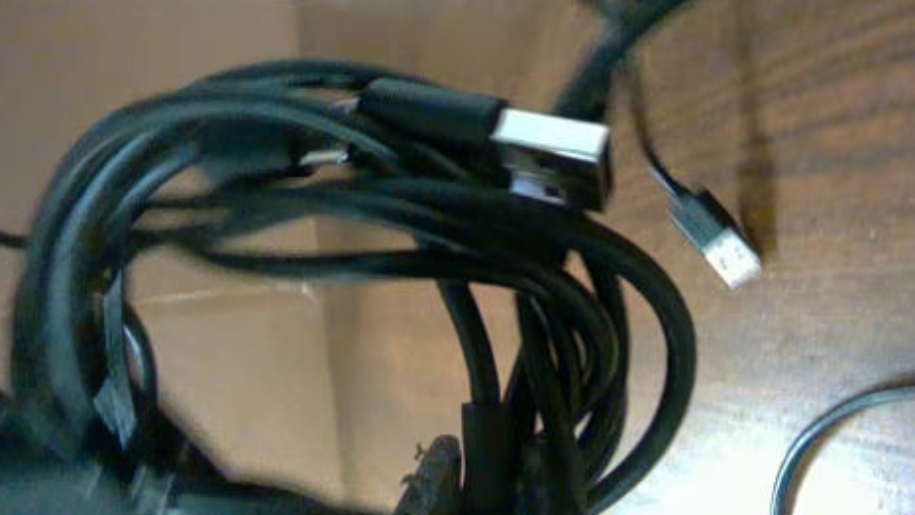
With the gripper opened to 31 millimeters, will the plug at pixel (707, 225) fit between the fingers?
Yes
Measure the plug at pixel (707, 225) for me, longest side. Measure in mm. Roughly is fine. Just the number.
35
